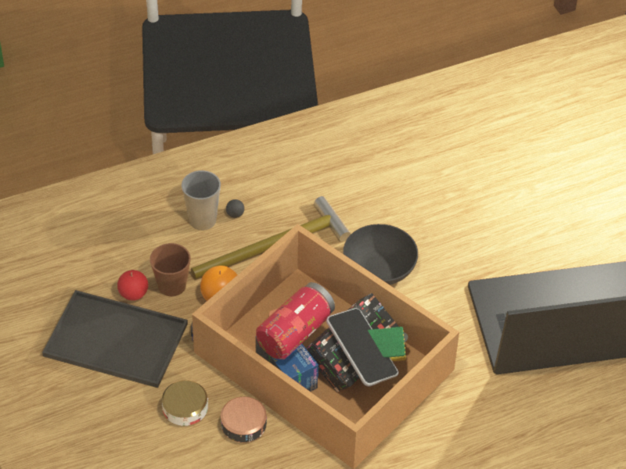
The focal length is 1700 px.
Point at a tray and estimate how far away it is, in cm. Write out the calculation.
Position in the image: (116, 338)
Edge pixels: (58, 322), (173, 354)
Span in the image = √((173 - 58)² + (354 - 322)²) = 119 px
Physical span ≈ 23.9 cm
Depth = focal length · physical span / span in the image = 1700 · 23.9 / 119 = 341.4 cm
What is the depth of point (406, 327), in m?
3.258
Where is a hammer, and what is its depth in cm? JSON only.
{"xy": [267, 243], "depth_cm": 342.3}
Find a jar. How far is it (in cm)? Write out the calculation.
Position in the image: (295, 320)
Edge pixels: (263, 349), (327, 291)
Span in the image = √((327 - 263)² + (349 - 291)²) = 86 px
Physical span ≈ 16.1 cm
Depth = focal length · physical span / span in the image = 1700 · 16.1 / 86 = 318.3 cm
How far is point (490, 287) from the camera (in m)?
3.375
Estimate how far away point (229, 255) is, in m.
3.399
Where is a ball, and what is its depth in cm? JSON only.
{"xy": [235, 208], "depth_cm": 346.9}
